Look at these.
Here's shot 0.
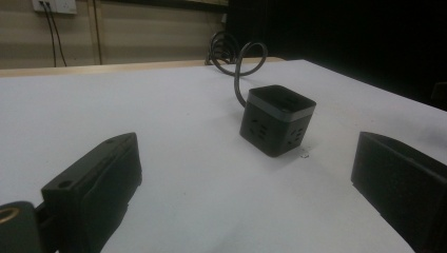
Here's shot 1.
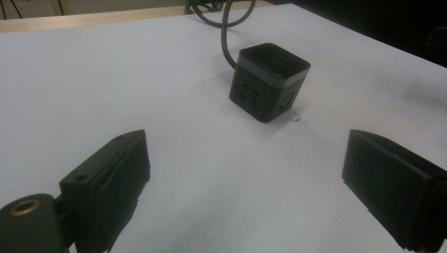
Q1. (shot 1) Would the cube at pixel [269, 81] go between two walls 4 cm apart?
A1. no

